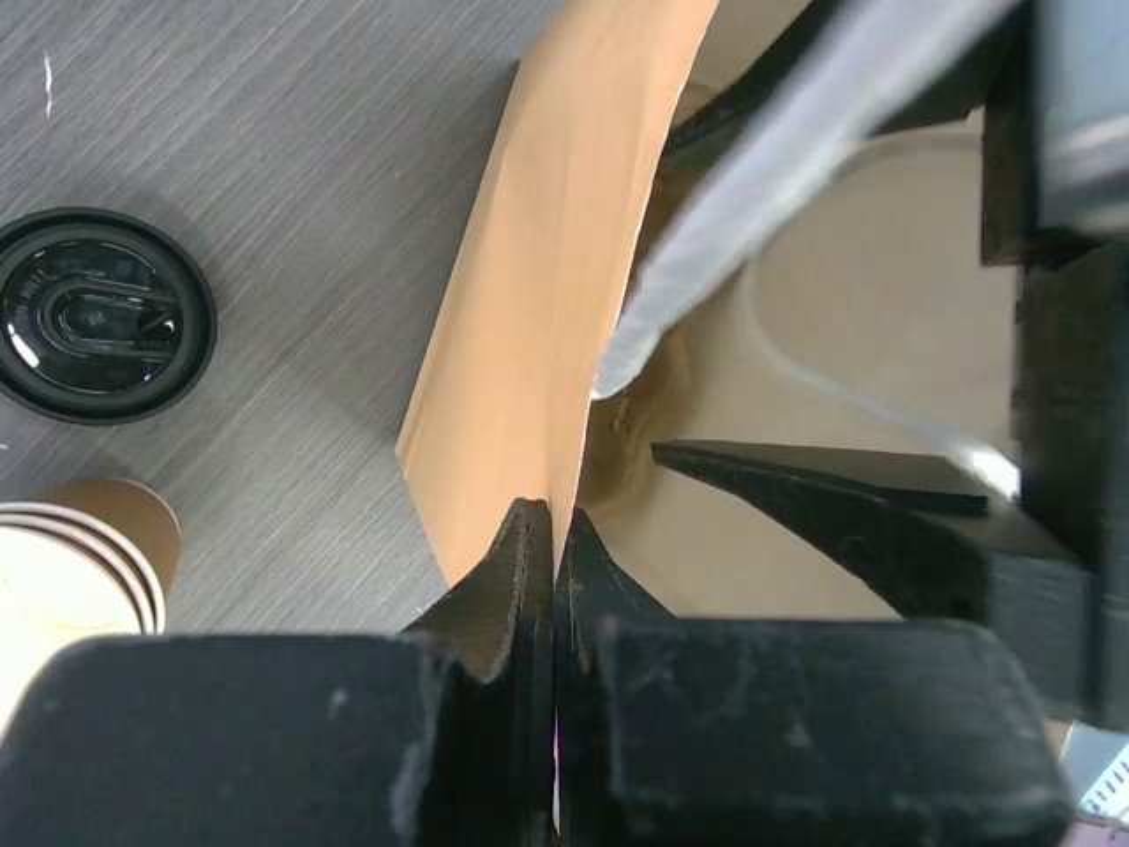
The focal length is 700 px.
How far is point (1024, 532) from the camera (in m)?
0.10
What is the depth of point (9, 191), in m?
0.29
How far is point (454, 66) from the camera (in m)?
0.34
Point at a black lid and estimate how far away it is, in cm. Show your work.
Position in the image: (108, 309)
Edges: (108, 212), (108, 424)
Size in the image = 424 - 212 = 212 px
True size: about 8.7 cm
Depth = focal length * true size / size in the image = 700 * 8.7 / 212 = 28.7 cm
